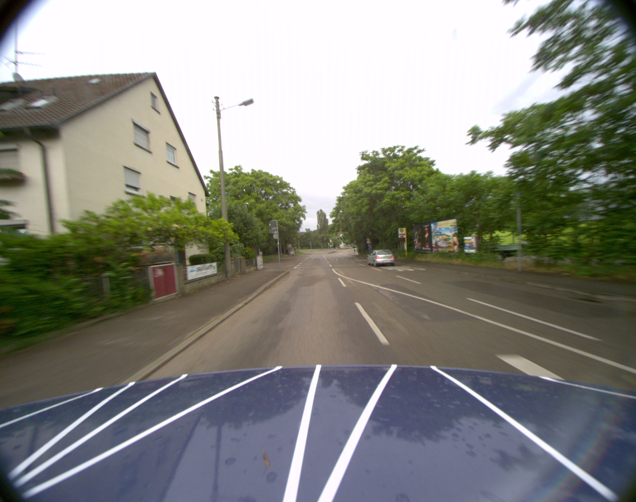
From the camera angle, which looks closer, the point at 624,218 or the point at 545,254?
the point at 624,218

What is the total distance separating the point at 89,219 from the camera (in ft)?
25.0

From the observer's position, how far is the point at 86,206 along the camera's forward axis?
28.5 feet

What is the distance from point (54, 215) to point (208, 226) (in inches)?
204

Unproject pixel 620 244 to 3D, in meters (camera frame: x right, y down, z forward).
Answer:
(9.55, -0.28, 7.08)

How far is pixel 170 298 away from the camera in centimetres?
780

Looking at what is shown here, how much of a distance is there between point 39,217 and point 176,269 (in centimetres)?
522

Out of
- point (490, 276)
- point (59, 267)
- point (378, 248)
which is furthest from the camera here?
point (378, 248)

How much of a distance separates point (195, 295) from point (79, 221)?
200 inches

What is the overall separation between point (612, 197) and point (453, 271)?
6.70 m

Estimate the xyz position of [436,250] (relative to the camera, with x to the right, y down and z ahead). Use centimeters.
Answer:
(982, -25, 1873)

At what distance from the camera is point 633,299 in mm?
5858

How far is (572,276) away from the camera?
827 cm

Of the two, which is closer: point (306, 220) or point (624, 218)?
point (624, 218)

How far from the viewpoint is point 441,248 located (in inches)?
704

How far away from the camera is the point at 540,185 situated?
29.7 ft

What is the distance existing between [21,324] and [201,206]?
1474cm

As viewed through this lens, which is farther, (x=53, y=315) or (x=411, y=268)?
(x=411, y=268)

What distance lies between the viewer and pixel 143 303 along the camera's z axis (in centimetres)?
673

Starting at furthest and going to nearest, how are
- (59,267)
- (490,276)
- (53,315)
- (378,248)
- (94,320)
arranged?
(378,248) > (490,276) > (94,320) > (59,267) > (53,315)

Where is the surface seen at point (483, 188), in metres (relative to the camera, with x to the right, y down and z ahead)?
(9.91, -3.88, 13.44)

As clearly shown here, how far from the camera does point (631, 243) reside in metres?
6.78

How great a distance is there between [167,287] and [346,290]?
667 centimetres
